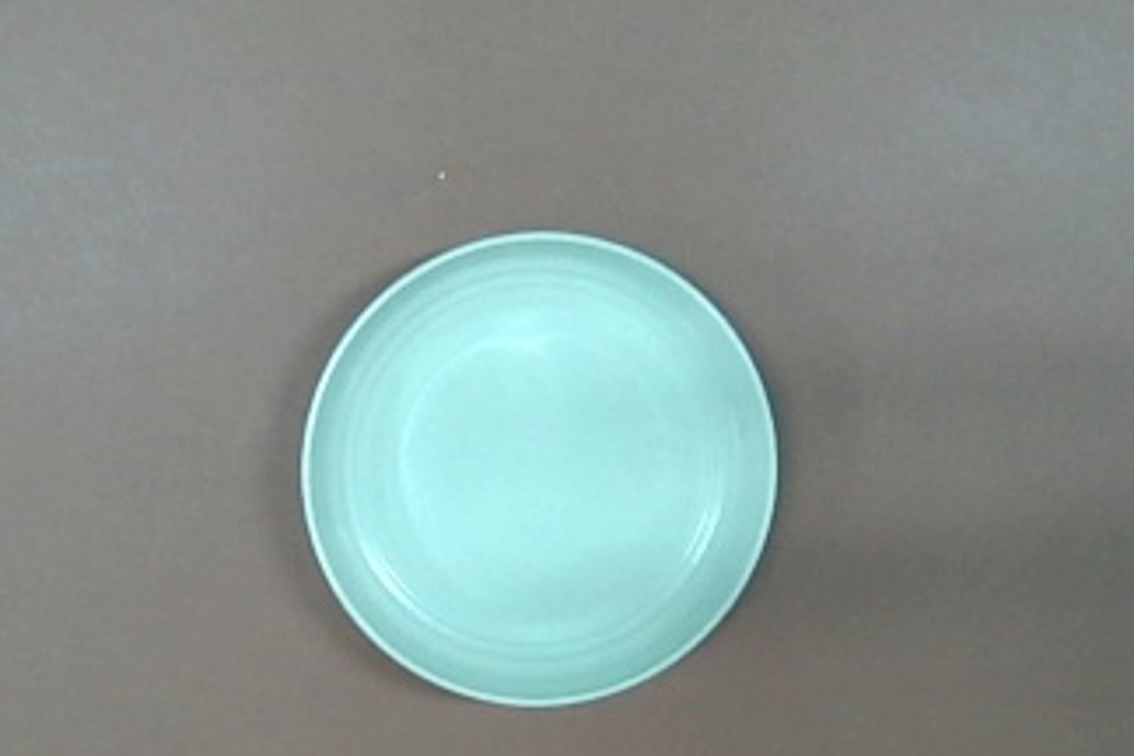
The small mint-green button seen at (x=540, y=446): how wide, in centimetres? No need to be exact. Don't use digits.
Eighteen centimetres
how far away is the small mint-green button seen at (x=540, y=446) from the camera in this shot
I need it in centimetres. No need to be exact. Don't use digits.
Fifty-three centimetres
